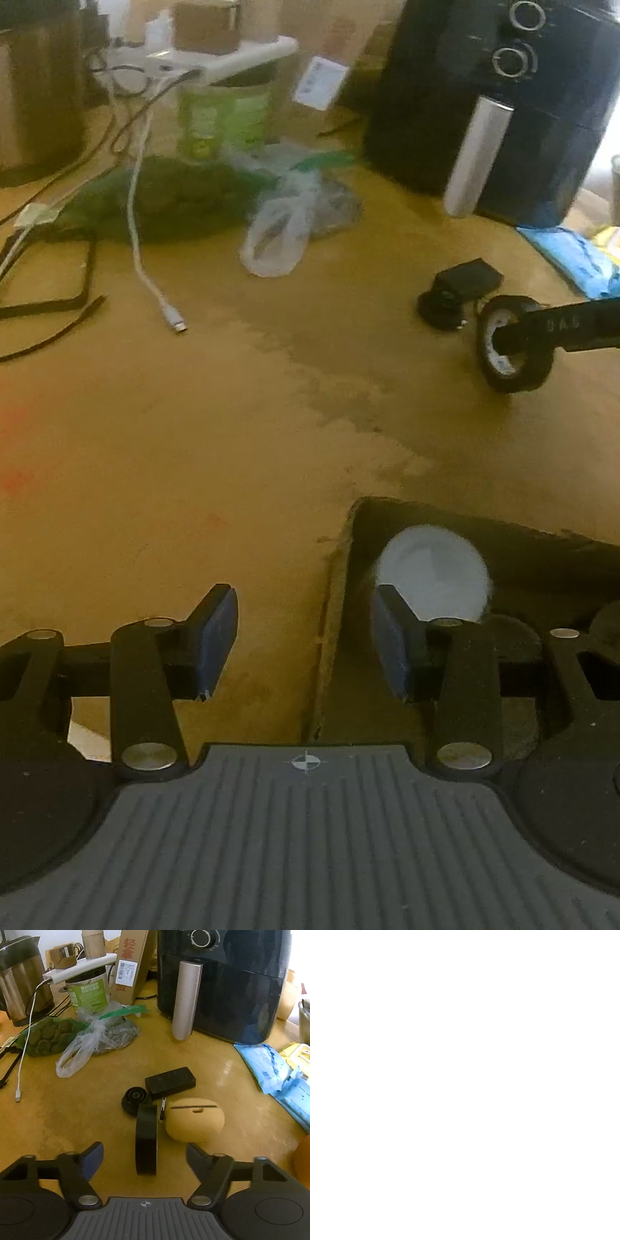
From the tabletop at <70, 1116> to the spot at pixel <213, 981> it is 304 mm.
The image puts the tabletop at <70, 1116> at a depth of 249 mm.
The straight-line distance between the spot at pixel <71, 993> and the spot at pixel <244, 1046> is 378 mm.
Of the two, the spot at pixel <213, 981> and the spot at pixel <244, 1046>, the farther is the spot at pixel <244, 1046>.
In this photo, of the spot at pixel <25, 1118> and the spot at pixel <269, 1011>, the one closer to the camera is the spot at pixel <25, 1118>.
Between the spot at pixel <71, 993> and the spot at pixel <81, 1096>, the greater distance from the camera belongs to the spot at pixel <71, 993>.
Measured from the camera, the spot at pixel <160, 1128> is 237 mm away.
